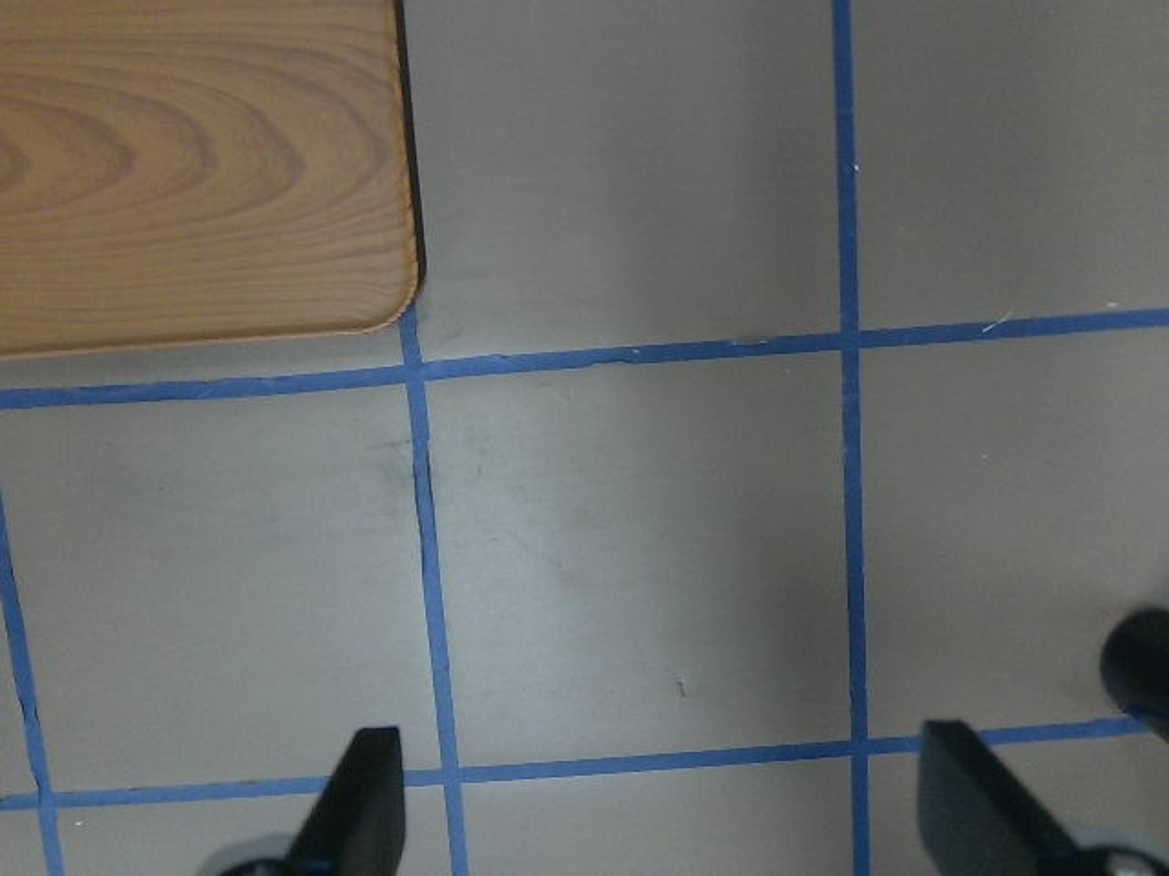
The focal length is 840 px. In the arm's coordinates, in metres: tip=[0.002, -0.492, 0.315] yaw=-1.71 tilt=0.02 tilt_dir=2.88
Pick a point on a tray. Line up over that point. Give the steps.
Tray: pixel (209, 163)
Going straight down, the gripper lands at: (612, 474)
Offset right in the image ≈ -0.213 m
Offset up in the image ≈ 0.171 m
Image right, in the arm's axes = (cos(yaw), sin(yaw)) = (cos(-1.71), sin(-1.71)) = (-0.139, -0.990)
Image up, in the arm's axes = (-sin(yaw), cos(yaw)) = (0.990, -0.139)
Move = offset right × image right + offset up × image up = -0.213 × (-0.139, -0.990) + 0.171 × (0.990, -0.139) = (0.199, 0.187) m
Goal = tip + move = (0.002, -0.492) + (0.199, 0.187) = (0.201, -0.305) m
Length of the move = √(0.199² + 0.187²) = 0.273 m
Lined up already (within 0.02 m)? 0.273 ≥ 0.02, so no
